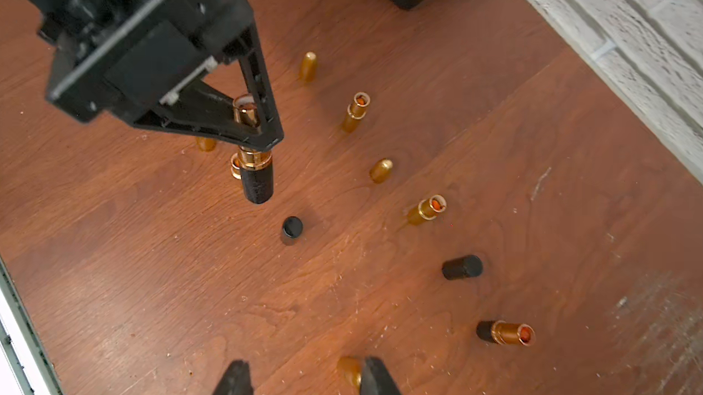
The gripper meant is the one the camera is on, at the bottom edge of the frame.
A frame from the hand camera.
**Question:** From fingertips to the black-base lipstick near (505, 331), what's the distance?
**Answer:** around 319 millimetres

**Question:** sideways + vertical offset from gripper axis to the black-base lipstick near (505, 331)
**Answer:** right by 177 millimetres; down by 190 millimetres

